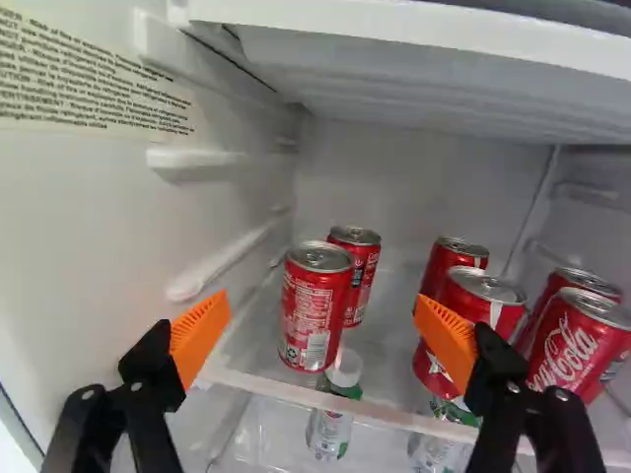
1. If I put my fingers on the left side of the red can at pixel column 318, row 266, from the camera's view, are they between the red can at pixel column 318, row 266 and the warning sign at pixel column 62, row 83?
yes
2. Moving the center of a region of interest from the red can at pixel column 318, row 266 over to the warning sign at pixel column 62, row 83, is the horizontal move to the right or left?
left
3. Which half of the photo could be discarded by mistake without losing the fridge at pixel column 184, row 138, right or left?
right
4. Going by the picture, should the fridge at pixel column 184, row 138 be shifted left or right to make it less off-centre?
right
5. Suppose a lens blur is added that grows stronger with distance from the camera. Which of the red can at pixel column 318, row 266 or the warning sign at pixel column 62, row 83 would be less blurred?
the warning sign
